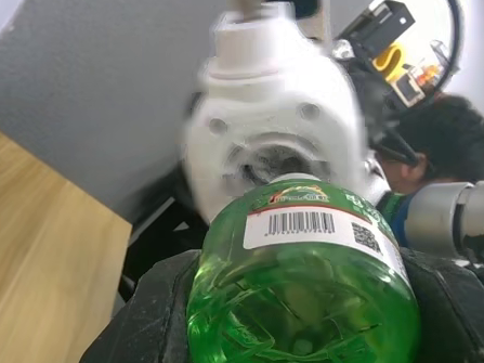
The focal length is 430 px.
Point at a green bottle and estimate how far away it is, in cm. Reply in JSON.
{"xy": [302, 314], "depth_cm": 7.6}
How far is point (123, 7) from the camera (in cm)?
66.7
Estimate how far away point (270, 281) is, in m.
0.07
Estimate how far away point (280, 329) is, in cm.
7.9
